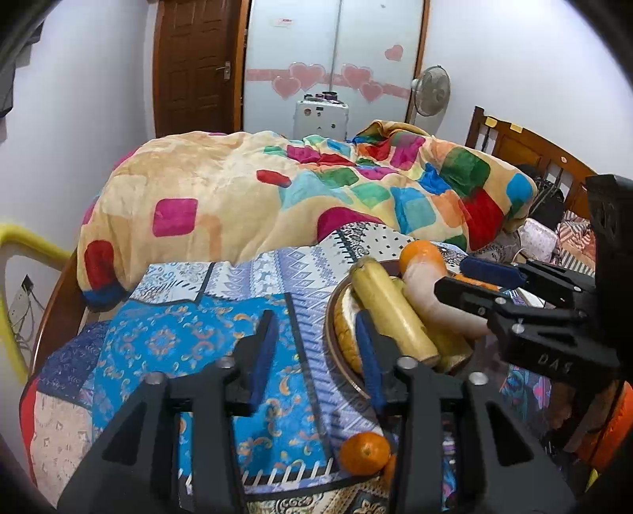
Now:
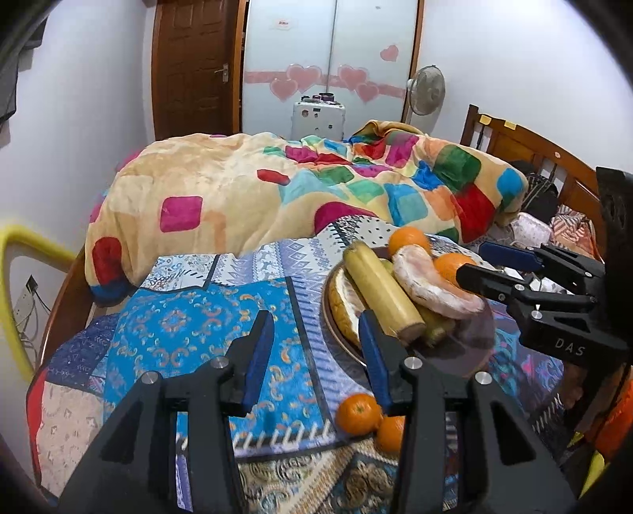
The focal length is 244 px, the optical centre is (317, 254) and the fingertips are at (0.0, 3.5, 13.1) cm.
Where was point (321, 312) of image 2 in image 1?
[324, 336]
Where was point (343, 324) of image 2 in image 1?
[350, 354]
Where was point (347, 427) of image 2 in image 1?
[352, 468]
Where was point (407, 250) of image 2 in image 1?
[420, 266]
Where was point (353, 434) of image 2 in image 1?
[358, 473]
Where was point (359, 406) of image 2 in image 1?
[366, 449]
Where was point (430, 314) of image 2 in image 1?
[446, 340]
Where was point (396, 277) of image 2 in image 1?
[407, 297]
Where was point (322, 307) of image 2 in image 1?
[325, 330]
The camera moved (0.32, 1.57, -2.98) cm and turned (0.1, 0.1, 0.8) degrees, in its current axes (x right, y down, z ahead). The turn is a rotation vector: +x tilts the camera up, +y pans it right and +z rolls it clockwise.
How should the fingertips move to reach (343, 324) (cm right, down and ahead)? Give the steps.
Match in image 1: (350, 354)
Lens distortion: too large to triangulate
Estimated depth ~ 20.0 cm
Right of the camera ~ 2.2 cm
Down from the camera ~ 5.9 cm
Offset = (right, down, depth) - fingertips = (2.2, 5.9, 20.0) - (0.0, 3.5, 13.1) = (2.2, 2.4, 6.9) cm
Is that point where the fingertips would close? no
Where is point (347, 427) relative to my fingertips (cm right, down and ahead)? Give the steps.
Match in image 1: (352, 468)
Lens distortion: too large to triangulate
Estimated depth ~ 13.7 cm
Right of the camera ~ 2.1 cm
Down from the camera ~ 12.0 cm
Offset = (right, down, depth) - fingertips = (2.1, 12.0, 13.7) - (0.0, 3.5, 13.1) = (2.1, 8.5, 0.6) cm
Is that point where the fingertips would close? no
